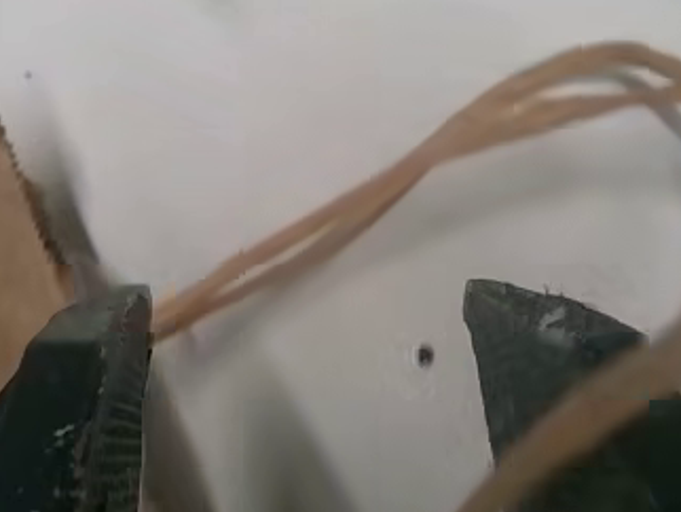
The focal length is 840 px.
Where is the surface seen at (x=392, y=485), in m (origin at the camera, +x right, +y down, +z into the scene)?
(0.007, 0.031, 0.117)

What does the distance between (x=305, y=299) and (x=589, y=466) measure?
6.4cm

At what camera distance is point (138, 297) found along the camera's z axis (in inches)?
3.92

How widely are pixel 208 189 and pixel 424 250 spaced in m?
0.045

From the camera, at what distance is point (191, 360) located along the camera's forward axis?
14.0 cm

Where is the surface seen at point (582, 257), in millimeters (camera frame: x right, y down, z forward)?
(31, 0, 113)

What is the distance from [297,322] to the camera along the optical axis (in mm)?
133

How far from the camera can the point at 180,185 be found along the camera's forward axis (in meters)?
0.154

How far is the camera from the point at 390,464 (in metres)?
0.118

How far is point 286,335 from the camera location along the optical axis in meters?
0.133

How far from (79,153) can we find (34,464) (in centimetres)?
11.7

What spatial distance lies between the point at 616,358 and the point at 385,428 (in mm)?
47

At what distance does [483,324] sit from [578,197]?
0.027m

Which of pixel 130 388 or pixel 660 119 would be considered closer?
pixel 130 388

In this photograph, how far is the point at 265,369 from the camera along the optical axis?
133mm

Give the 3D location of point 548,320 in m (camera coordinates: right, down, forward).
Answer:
(0.021, 0.007, 0.087)

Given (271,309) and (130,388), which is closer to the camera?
(130,388)

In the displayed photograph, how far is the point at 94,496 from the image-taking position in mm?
69

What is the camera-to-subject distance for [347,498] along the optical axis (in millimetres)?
119

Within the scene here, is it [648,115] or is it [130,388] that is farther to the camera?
[648,115]

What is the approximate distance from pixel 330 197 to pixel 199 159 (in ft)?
0.102
